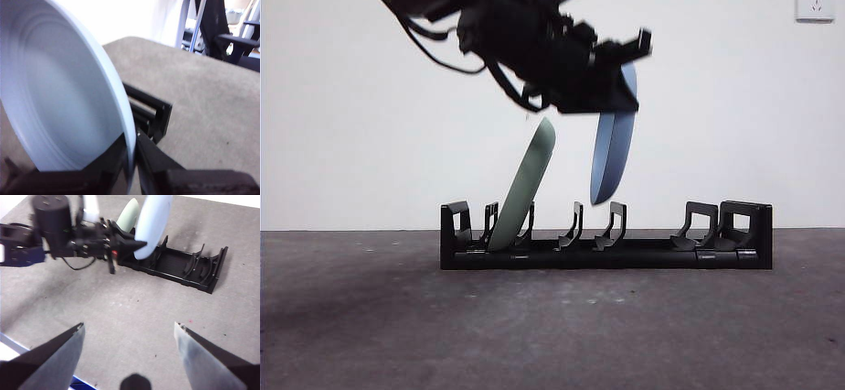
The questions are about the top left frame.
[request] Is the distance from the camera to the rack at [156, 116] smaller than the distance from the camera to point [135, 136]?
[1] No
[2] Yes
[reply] 1
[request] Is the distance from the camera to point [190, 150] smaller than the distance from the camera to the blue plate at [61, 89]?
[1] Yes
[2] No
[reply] 2
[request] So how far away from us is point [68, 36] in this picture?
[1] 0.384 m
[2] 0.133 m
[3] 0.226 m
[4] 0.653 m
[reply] 2
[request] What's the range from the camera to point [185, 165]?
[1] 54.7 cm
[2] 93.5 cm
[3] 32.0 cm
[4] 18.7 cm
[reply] 3
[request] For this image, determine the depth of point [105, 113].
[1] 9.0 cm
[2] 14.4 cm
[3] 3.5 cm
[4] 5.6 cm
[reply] 2
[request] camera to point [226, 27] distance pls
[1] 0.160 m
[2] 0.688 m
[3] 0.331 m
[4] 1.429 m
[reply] 4
